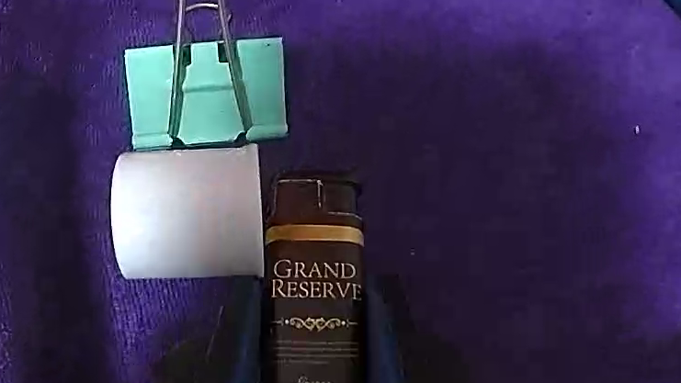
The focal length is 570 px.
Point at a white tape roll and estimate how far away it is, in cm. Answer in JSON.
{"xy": [185, 211], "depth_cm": 11.1}
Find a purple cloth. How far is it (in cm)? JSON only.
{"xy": [573, 208], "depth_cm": 15.0}
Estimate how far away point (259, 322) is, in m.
0.110
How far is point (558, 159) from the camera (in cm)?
15.8
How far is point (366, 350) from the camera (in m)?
0.111
